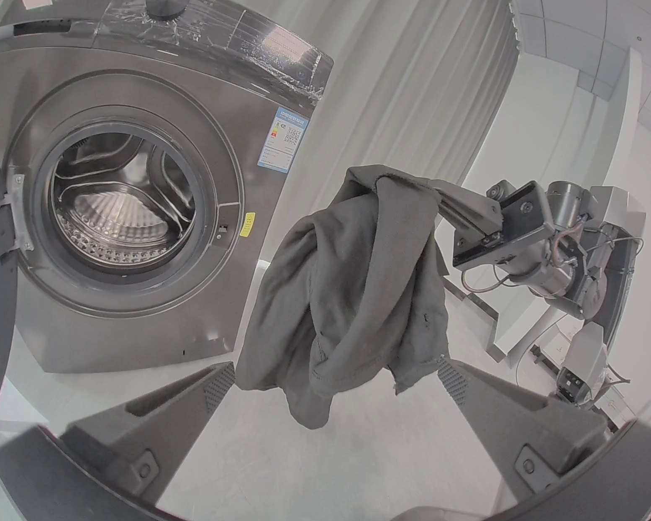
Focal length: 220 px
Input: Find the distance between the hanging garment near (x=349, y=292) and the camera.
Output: about 160 mm
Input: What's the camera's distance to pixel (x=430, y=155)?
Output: about 1371 mm
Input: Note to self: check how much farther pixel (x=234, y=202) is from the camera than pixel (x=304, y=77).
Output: about 86 mm
